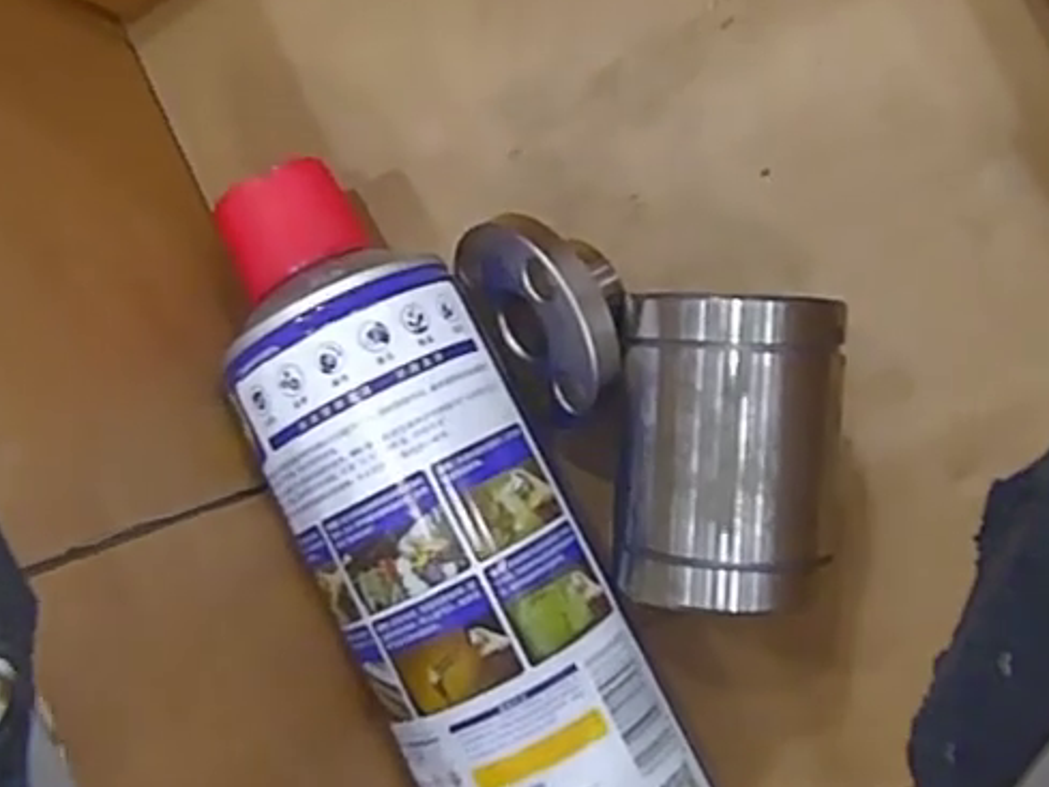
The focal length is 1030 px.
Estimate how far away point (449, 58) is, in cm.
28.0
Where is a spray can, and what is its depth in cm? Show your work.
Pixel: (457, 565)
Edges: (332, 613), (564, 497)
Span in the image = √((564 - 332)² + (613 - 497)²) = 259 px
Real span ≈ 6.0 cm
Depth = focal length × real span / span in the image = 1030 × 6.0 / 259 = 23.9 cm
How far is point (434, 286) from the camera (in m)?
0.239
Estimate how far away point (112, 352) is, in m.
0.225
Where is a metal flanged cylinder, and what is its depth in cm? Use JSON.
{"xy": [717, 468], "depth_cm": 22.5}
